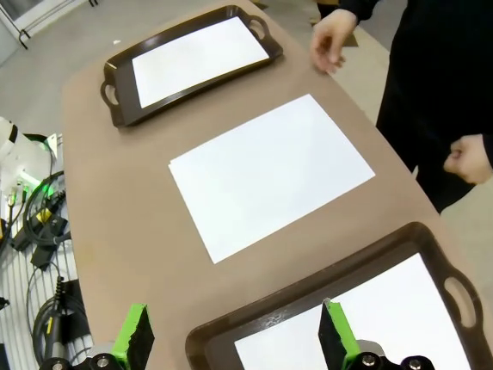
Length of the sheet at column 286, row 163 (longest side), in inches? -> 11.8 inches.
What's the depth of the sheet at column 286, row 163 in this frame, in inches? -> 20.0 inches.
